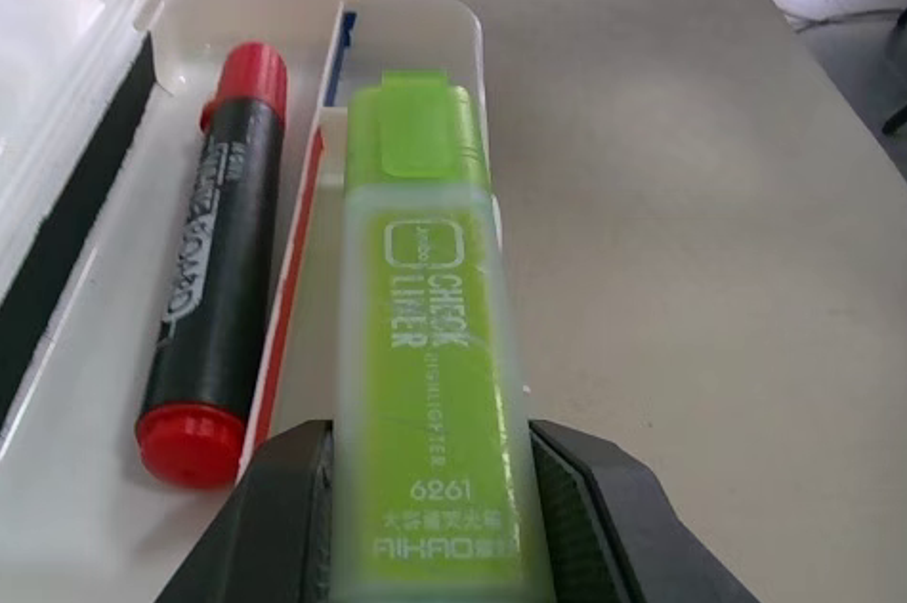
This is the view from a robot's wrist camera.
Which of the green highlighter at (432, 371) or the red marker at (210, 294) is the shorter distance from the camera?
green highlighter
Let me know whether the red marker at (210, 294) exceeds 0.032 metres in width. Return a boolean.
False
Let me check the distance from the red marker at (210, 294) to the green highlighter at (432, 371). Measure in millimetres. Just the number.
57
